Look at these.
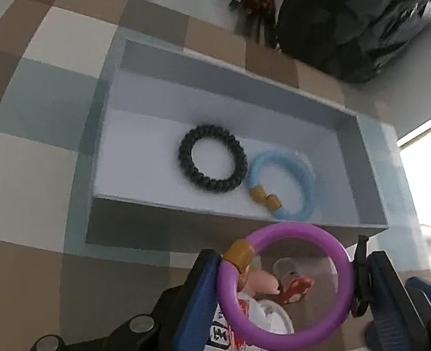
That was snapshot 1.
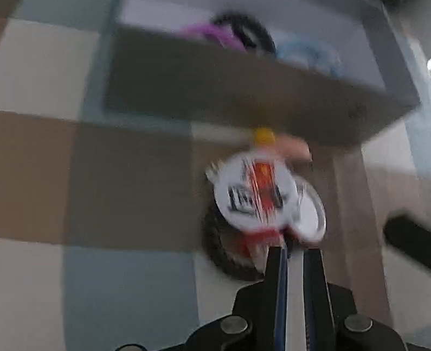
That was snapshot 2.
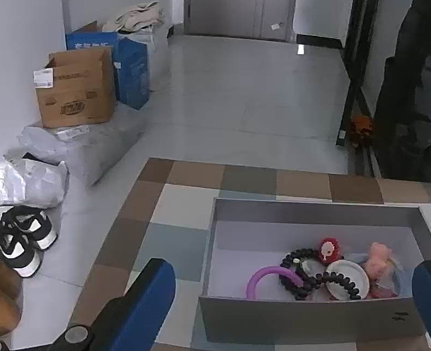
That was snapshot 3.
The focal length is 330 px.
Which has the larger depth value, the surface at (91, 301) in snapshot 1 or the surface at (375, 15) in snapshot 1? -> The surface at (375, 15) in snapshot 1
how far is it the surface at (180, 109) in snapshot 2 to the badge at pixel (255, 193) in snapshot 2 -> ~5.9 cm
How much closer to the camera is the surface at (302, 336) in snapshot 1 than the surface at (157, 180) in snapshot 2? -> 7.5 cm
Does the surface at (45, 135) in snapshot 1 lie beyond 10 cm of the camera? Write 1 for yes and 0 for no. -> 1
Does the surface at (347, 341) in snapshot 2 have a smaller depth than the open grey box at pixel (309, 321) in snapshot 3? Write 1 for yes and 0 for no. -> 1
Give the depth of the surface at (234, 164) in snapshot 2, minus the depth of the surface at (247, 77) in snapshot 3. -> -162.8 cm
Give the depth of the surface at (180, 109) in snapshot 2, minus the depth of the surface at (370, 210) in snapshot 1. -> -4.0 cm
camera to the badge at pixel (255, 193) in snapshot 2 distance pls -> ~16.5 cm
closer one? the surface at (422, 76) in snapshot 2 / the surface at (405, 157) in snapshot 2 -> The surface at (405, 157) in snapshot 2
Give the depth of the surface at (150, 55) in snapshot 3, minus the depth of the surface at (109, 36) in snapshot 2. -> 127.3 cm
